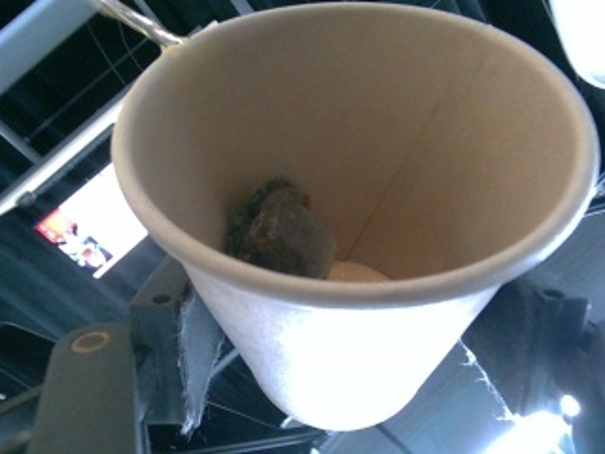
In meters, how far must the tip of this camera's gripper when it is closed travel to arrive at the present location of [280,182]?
0.02

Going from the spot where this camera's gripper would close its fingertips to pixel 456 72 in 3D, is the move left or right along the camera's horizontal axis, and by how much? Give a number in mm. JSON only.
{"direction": "right", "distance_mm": 22}

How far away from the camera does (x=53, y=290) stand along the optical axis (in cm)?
217.5

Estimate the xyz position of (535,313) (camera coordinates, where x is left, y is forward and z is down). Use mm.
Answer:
(-40, 69, 15)

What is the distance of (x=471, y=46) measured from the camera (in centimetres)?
7.8

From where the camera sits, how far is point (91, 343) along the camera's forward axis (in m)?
0.07

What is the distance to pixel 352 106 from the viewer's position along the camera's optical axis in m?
0.10

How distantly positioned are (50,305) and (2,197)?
101.8cm

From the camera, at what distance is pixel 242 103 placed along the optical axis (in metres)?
0.09

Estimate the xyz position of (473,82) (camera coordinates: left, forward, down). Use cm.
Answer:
(-3.4, 8.0, -2.9)

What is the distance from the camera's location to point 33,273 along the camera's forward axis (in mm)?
2122

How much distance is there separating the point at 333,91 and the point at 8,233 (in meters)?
2.43

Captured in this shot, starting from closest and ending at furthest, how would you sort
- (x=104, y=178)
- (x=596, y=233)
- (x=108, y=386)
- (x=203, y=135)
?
(x=108, y=386), (x=203, y=135), (x=104, y=178), (x=596, y=233)

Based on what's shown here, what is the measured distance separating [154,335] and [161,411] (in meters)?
0.01

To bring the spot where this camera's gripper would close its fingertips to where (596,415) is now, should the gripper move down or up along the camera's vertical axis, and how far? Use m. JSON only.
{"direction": "down", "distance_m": 0.023}

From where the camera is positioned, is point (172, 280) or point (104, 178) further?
point (104, 178)

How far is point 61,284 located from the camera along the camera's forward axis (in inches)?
85.60

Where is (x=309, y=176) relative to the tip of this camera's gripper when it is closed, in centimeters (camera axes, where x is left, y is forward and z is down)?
(0.7, 0.3, -2.1)

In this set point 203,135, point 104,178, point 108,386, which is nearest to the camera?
point 108,386

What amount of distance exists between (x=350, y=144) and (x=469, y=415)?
2633mm

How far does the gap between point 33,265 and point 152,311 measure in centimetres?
246.2

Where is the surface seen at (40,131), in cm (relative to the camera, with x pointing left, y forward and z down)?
(121.2, 189.3, -44.2)

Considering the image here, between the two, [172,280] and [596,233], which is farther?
[596,233]

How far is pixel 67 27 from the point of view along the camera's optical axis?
5.490 ft

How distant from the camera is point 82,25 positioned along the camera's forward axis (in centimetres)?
179.7

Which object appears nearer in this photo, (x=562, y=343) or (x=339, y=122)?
(x=562, y=343)

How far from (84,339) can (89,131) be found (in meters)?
1.57
